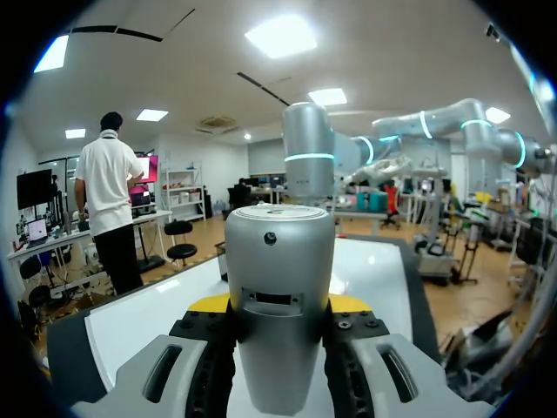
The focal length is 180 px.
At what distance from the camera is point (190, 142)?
4571mm

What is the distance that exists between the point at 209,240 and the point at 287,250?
11.442 ft

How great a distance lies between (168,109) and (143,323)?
386.8 centimetres

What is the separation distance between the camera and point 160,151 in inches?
153.94

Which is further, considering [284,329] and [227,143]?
[227,143]

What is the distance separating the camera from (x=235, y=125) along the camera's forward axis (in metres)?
4.290

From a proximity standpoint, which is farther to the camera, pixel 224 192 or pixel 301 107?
pixel 224 192

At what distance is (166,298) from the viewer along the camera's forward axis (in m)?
0.342

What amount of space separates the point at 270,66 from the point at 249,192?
4.283 meters

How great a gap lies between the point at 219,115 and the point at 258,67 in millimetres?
1937

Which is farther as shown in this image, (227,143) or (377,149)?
(227,143)

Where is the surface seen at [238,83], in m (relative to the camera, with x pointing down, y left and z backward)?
(-2.061, 0.700, -2.270)

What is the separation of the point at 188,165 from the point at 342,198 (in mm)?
4540

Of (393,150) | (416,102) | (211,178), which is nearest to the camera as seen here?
(393,150)

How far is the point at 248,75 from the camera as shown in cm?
207.8

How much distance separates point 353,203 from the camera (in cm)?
186.2

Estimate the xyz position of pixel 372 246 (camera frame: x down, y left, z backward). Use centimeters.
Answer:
(12.3, -36.0, -67.9)

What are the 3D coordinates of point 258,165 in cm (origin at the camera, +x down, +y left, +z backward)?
(-168.2, 81.7, -607.0)

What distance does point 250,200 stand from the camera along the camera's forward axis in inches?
233.04

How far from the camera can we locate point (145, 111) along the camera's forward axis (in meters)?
2.425

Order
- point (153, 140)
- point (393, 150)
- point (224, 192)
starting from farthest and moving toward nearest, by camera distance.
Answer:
point (224, 192) > point (153, 140) > point (393, 150)

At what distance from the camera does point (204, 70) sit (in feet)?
5.810

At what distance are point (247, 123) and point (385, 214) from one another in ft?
13.244
